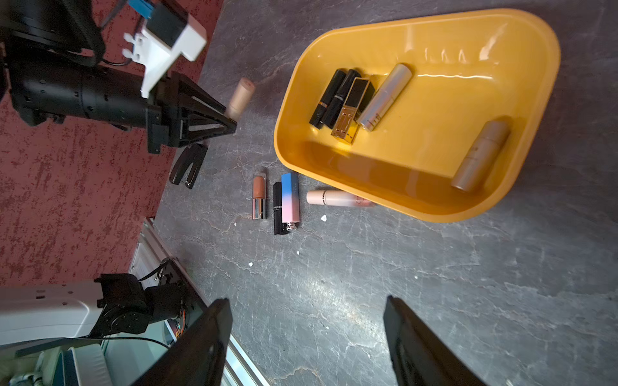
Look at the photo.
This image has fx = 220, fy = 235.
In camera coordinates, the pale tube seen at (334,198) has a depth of 27.9 cm.
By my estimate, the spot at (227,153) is 46.2 cm from the camera.
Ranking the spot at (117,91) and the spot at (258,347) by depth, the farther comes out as the spot at (258,347).
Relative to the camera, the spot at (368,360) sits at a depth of 24.3 cm.
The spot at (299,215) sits 32.7 cm from the camera.
